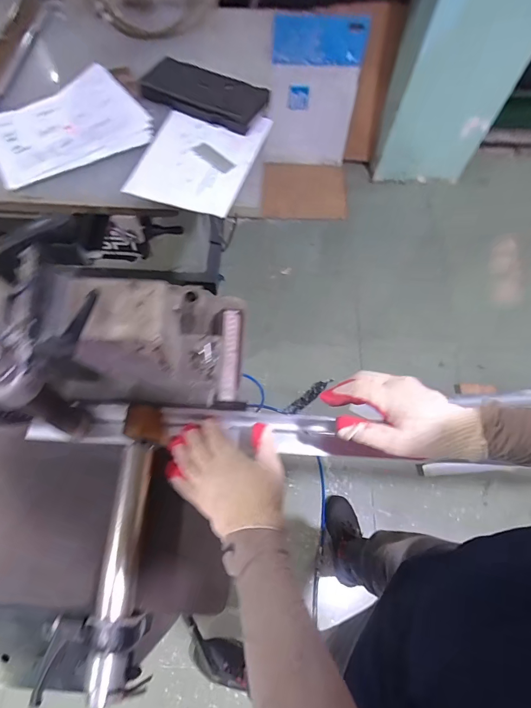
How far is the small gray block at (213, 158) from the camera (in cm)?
73.7
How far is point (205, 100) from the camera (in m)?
0.765
